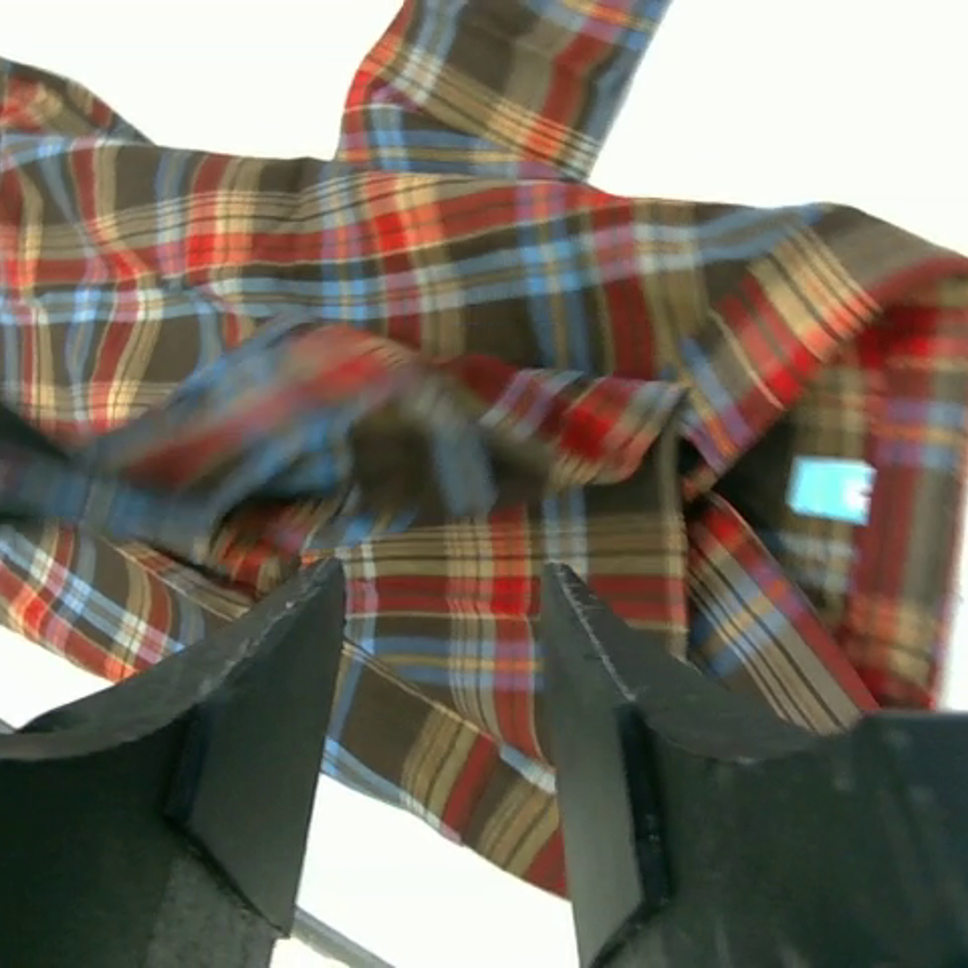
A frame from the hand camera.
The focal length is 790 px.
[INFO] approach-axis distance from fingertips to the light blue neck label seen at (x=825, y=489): 10.0 cm
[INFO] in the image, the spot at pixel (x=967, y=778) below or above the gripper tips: below
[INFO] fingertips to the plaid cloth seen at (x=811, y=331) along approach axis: 12.4 cm
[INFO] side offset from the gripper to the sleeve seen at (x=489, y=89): right 1.3 cm
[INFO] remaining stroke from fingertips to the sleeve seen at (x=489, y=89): 29.3 cm
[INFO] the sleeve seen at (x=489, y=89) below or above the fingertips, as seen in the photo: above
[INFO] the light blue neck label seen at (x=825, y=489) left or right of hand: right
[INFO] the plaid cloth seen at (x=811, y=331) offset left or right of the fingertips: right 11.8 cm
